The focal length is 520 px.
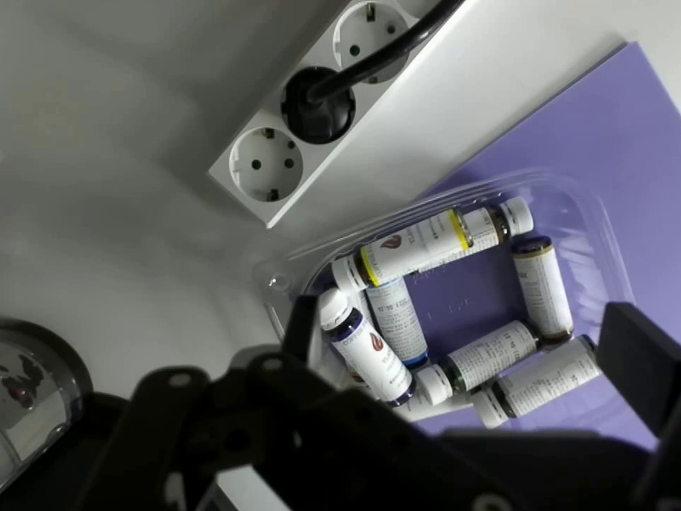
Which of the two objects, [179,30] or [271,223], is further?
[179,30]

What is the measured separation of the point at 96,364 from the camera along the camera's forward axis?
0.356m

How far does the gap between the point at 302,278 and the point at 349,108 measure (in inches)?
4.41

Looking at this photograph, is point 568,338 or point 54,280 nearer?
point 568,338

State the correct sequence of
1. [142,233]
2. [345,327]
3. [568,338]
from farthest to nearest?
[142,233] → [568,338] → [345,327]

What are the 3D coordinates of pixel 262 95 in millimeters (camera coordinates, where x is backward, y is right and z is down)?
(-317, -47, -96)

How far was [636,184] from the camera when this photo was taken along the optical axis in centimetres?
31.0

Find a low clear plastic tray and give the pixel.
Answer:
(617, 262)

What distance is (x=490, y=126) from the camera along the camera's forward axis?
0.310 m

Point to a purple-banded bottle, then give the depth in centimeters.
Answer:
(374, 354), 29.3 centimeters

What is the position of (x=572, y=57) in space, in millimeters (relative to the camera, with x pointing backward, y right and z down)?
(-300, 136, -116)

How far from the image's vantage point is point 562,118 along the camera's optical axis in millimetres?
305

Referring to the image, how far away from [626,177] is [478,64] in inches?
4.45

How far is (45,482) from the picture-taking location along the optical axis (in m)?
0.350

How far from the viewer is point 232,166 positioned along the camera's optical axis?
29.1 centimetres

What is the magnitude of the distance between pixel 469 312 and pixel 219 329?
16.3 cm

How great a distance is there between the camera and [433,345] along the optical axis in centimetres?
33.6

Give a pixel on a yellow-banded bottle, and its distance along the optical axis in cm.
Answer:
(416, 244), 27.8 cm

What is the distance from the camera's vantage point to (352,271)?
28.8cm

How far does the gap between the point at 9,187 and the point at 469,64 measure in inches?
11.62
